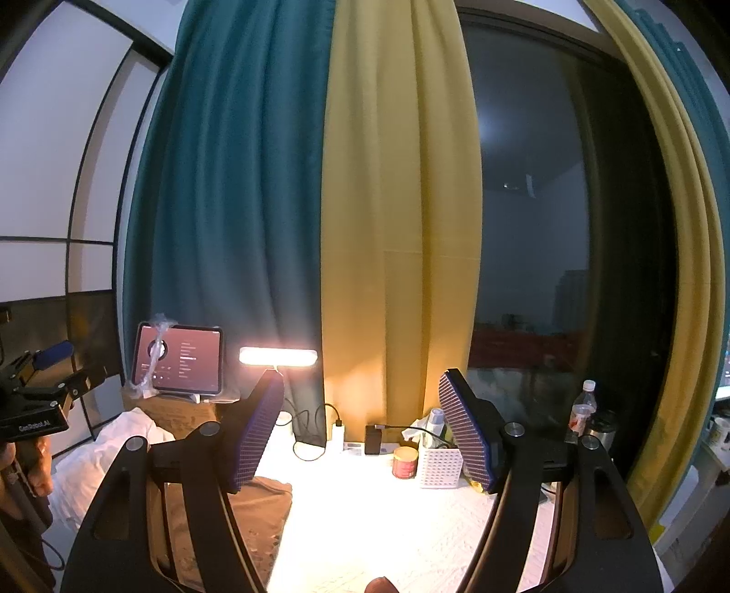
pixel (x=518, y=453) distance from viewpoint: 61 mm.
pixel (x=138, y=308) distance from viewpoint: 627 mm.
pixel (x=345, y=439) distance from viewpoint: 659 mm.
pixel (x=581, y=316) distance from viewpoint: 824 mm.
pixel (x=371, y=260) distance from viewpoint: 539 mm.
pixel (x=351, y=427) distance from viewpoint: 650 mm.
pixel (x=434, y=278) depth (from camera): 542 mm.
